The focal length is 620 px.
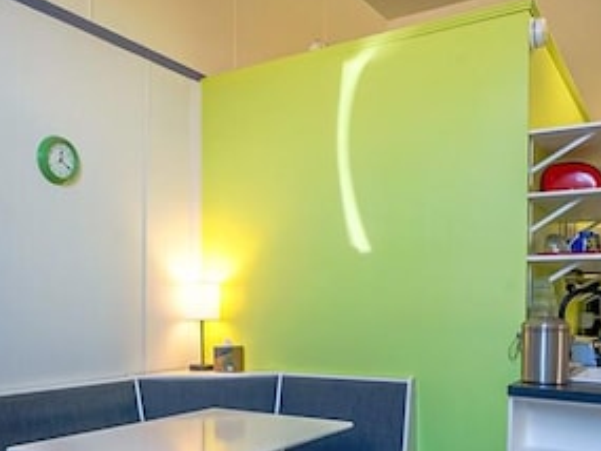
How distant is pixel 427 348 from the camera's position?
3.24 meters

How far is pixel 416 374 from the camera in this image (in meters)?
3.25

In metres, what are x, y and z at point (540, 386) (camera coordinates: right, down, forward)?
(1.02, 0.70, 2.76)

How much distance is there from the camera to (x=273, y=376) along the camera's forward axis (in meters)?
3.47

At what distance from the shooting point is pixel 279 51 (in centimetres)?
493

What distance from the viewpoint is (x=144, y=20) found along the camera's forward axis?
12.0 feet

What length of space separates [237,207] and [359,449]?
161 cm

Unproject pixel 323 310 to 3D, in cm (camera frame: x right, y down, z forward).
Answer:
(12, 49, 355)

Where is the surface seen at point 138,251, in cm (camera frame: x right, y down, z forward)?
(-93, 15, 348)

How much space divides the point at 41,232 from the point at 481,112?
7.22 ft

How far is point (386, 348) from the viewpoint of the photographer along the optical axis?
335 cm

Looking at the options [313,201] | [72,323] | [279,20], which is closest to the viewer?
[72,323]

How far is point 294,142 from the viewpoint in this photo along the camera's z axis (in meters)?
3.74

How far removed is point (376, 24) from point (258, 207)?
3168mm

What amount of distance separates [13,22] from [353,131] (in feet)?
5.89

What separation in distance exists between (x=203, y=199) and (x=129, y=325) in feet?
3.37

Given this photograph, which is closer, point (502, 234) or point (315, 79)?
point (502, 234)

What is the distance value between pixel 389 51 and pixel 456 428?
198cm

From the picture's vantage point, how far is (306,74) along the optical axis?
3.75 m

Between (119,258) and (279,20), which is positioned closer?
(119,258)

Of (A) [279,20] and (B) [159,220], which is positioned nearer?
(B) [159,220]

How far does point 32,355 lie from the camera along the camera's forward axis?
2.79 meters

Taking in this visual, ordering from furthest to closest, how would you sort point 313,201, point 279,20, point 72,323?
point 279,20, point 313,201, point 72,323
